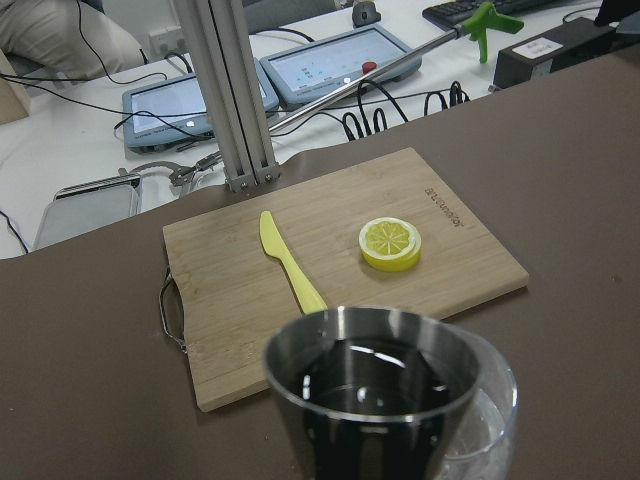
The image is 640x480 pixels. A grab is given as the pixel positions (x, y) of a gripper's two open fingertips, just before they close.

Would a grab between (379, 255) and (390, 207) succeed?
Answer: No

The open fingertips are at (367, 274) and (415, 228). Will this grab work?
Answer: Yes

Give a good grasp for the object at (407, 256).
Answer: [[349, 248], [430, 249]]

